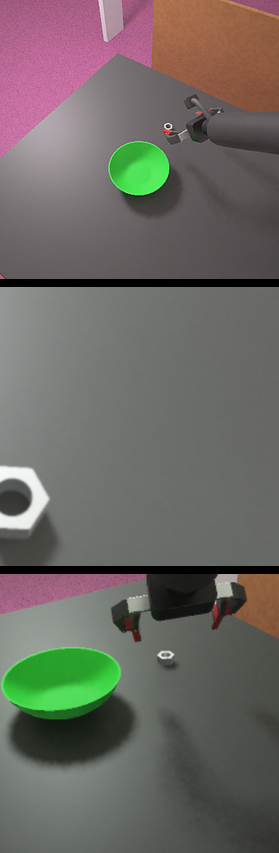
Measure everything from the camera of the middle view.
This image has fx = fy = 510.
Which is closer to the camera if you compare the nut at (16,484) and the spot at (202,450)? The nut at (16,484).
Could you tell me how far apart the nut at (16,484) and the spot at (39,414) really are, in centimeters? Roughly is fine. I get 4 cm.
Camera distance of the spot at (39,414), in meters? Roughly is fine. That's 0.24 m.
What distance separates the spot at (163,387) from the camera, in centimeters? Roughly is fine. It's 26 cm away.
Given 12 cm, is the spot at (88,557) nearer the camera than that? No
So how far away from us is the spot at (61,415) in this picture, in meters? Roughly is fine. Looks like 0.24 m.
